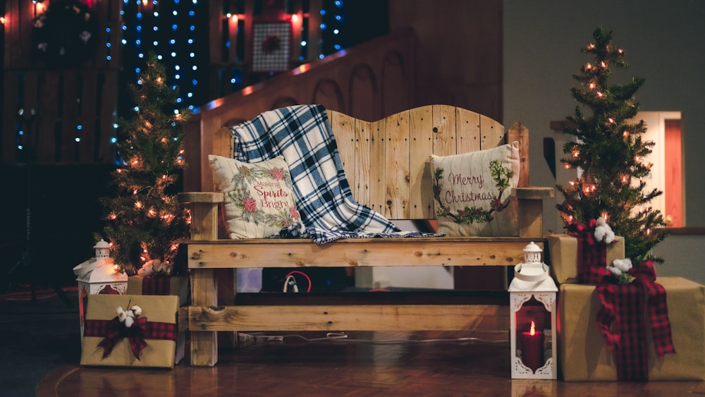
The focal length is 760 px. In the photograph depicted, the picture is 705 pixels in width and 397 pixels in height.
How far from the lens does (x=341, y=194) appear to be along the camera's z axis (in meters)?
4.04

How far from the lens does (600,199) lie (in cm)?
364

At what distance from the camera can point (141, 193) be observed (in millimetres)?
3990

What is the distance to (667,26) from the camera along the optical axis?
18.5ft

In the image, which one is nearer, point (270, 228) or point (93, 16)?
point (270, 228)

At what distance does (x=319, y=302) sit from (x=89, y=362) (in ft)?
3.68

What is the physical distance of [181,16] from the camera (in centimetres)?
801

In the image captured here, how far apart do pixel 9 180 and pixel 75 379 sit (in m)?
4.47

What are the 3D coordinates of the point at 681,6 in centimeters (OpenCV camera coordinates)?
(242, -141, 562)

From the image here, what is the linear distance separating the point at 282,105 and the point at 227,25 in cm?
330

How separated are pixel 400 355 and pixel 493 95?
2.92m

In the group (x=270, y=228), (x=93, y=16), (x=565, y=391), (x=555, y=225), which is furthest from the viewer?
(x=93, y=16)

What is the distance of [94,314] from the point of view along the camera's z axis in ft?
11.5

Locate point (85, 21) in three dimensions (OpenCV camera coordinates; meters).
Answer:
(-2.67, -1.77, 7.64)

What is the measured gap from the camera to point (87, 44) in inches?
300

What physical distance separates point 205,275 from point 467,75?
342 centimetres

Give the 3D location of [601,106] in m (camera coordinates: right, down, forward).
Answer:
(1.21, -0.45, 3.71)

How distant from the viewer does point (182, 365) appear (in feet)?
11.7

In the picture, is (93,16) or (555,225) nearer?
(555,225)

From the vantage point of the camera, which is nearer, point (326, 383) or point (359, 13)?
point (326, 383)

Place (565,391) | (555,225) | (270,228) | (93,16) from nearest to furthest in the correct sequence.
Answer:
(565,391) < (270,228) < (555,225) < (93,16)

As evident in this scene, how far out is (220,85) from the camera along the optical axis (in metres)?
7.98

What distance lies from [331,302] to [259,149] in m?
0.89
